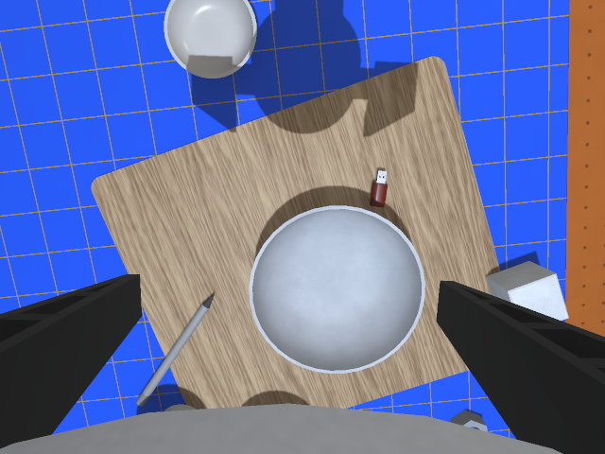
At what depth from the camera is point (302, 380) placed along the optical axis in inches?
16.53

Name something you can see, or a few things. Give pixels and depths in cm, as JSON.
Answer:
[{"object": "bowl", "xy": [337, 289], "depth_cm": 39.7}, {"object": "pen", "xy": [175, 351], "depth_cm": 40.4}, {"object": "cube", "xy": [530, 288], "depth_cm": 35.4}, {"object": "plug", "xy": [379, 190], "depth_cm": 37.1}]

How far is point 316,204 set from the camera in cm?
38.6

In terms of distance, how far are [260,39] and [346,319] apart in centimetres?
27.9

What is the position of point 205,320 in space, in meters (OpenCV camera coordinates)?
(-0.100, 0.096, 0.407)

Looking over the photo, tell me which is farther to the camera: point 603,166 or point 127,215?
point 603,166

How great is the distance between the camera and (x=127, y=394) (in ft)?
1.398

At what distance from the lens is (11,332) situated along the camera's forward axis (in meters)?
0.085

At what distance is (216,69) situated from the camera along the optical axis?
1.170 feet

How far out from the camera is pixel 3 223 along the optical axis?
0.392 m

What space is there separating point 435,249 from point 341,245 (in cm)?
9.4

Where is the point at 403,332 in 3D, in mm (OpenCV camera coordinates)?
(92, 96, 361)

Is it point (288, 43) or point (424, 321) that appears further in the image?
point (424, 321)

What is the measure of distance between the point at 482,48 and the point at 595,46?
824 millimetres

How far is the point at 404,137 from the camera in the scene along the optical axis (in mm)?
374

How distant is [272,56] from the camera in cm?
36.4

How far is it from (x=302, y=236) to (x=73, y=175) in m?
0.229

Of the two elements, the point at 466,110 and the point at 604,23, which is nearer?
the point at 466,110
